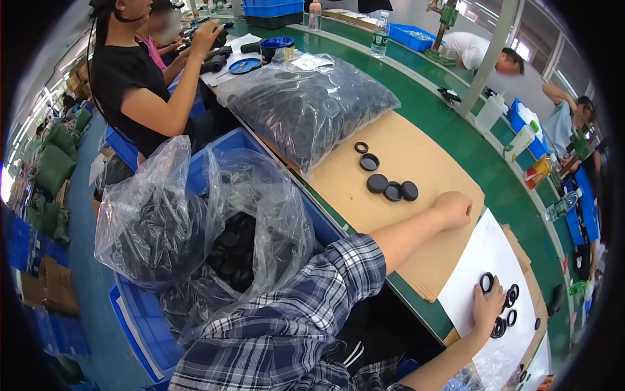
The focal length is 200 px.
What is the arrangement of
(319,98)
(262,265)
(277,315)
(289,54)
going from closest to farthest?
(277,315), (319,98), (262,265), (289,54)

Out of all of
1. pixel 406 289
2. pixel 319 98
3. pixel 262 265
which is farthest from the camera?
pixel 262 265

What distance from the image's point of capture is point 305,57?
377 millimetres

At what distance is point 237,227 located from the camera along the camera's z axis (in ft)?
1.70

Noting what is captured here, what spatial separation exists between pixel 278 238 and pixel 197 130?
0.59 metres

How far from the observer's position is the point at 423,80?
0.61 m

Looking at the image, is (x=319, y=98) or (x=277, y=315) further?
(x=319, y=98)

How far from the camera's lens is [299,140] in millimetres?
332

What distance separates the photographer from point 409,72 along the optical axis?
63.1cm

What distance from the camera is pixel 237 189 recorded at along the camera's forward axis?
1.667ft

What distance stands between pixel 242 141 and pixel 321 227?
32.1 centimetres

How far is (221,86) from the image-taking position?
0.45 meters

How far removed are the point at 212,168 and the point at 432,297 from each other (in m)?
0.54

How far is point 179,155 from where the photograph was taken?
1.257 ft

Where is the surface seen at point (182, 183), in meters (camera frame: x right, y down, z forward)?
(-0.259, -0.032, 0.353)

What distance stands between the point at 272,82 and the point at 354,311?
54.9 cm

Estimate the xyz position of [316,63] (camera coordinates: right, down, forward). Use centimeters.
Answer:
(1.8, -28.9, 35.5)

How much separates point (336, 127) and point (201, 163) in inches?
13.77

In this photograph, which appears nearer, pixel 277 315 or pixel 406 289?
pixel 277 315

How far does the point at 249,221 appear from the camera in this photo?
52.2 cm

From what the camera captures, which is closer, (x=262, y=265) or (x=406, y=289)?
(x=406, y=289)

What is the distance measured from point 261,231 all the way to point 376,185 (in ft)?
0.89

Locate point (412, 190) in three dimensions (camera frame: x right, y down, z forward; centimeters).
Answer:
(21.1, -1.7, 36.5)
